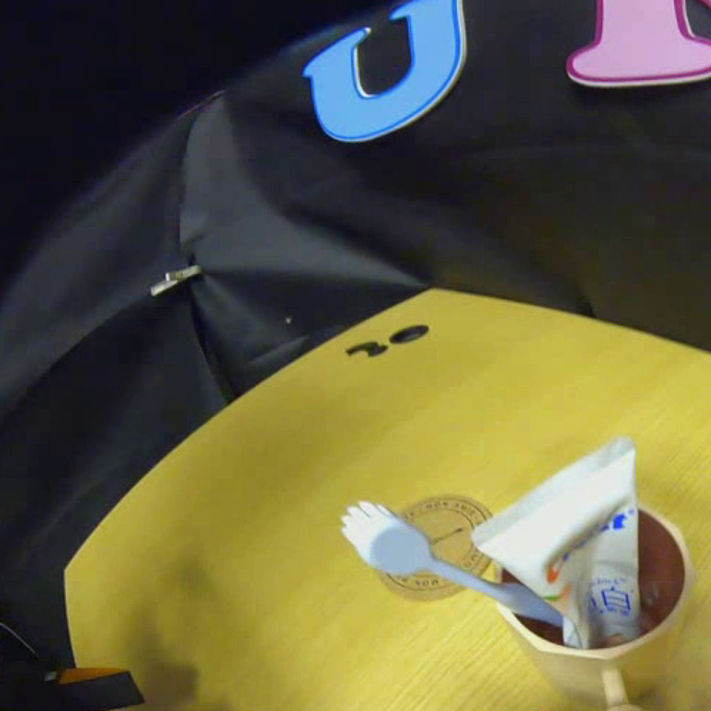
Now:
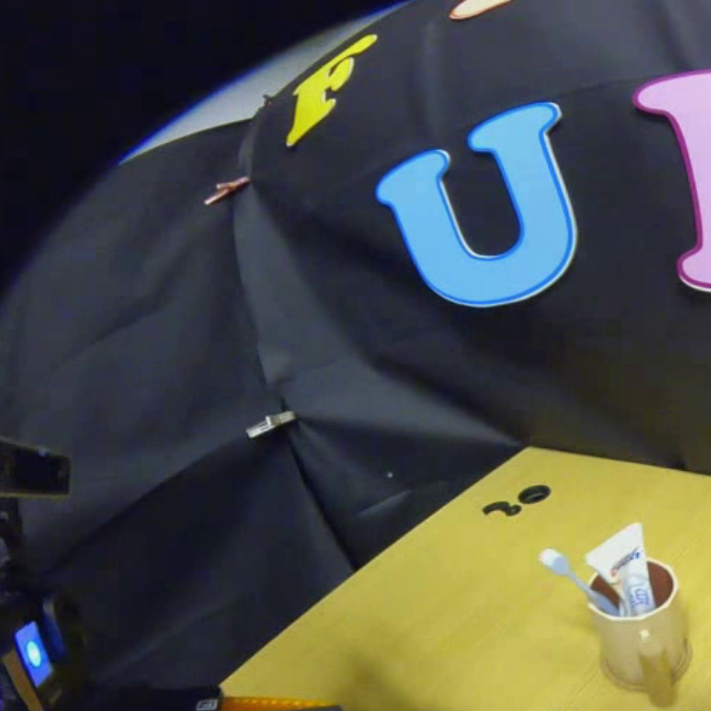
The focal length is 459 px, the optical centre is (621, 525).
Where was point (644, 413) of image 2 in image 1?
[536, 243]
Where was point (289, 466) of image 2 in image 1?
[186, 320]
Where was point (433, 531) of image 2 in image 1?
[295, 386]
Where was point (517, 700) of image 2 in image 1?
[285, 593]
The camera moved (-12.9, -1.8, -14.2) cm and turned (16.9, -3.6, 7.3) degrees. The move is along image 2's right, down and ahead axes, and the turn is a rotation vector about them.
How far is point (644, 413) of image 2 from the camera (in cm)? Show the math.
In image 1: (536, 243)
Lens distortion: too large to triangulate
Depth by eye ≈ 62.2 cm
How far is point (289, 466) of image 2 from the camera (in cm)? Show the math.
In image 1: (186, 320)
Lens distortion: too large to triangulate
Depth by eye ≈ 82.7 cm
